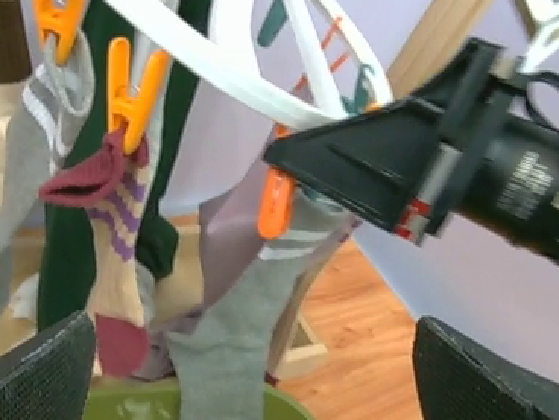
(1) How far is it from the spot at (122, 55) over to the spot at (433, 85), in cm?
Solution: Approximately 15.4 centimeters
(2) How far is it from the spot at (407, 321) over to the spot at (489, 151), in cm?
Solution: Approximately 70.8 centimeters
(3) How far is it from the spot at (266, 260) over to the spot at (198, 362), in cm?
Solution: Approximately 12.1 centimeters
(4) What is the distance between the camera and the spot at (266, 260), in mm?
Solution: Approximately 417 millimeters
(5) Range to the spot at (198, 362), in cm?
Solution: Approximately 47.6 centimeters
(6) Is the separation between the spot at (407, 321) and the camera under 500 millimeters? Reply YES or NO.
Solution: NO
